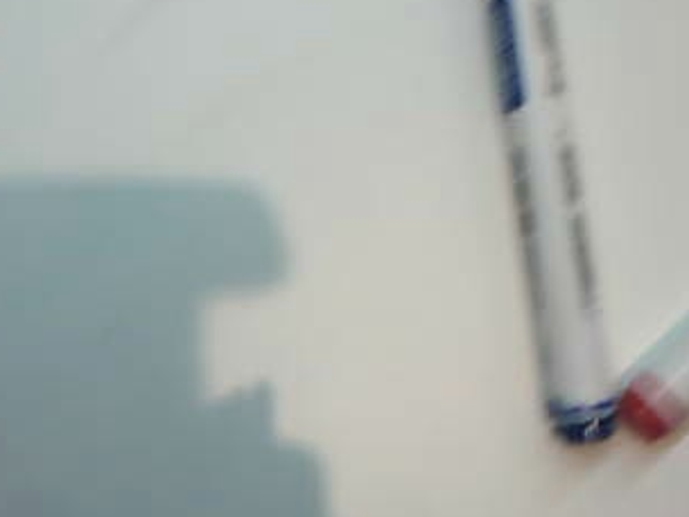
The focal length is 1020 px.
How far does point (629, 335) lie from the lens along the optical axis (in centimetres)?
25.2

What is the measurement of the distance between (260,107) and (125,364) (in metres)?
0.069

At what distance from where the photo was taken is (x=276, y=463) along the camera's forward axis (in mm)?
247

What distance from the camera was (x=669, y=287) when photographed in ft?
0.834

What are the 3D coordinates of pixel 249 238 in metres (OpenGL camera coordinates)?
(-0.023, 0.005, -0.252)

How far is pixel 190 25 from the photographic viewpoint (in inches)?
10.14

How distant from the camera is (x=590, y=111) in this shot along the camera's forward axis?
258 millimetres

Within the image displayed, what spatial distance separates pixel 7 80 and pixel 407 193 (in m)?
0.099

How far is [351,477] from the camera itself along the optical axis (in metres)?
0.247

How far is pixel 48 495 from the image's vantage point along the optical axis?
245 mm

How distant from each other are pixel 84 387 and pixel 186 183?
5.2 centimetres

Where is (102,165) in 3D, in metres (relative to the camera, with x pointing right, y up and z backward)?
(-0.057, 0.022, -0.253)

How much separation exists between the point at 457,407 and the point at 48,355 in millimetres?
96

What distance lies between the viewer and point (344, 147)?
0.838 feet

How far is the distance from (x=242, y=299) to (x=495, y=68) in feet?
0.282

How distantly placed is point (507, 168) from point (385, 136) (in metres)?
0.032

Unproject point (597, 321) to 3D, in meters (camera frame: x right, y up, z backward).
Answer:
(0.062, -0.016, -0.247)

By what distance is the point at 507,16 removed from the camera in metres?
0.248
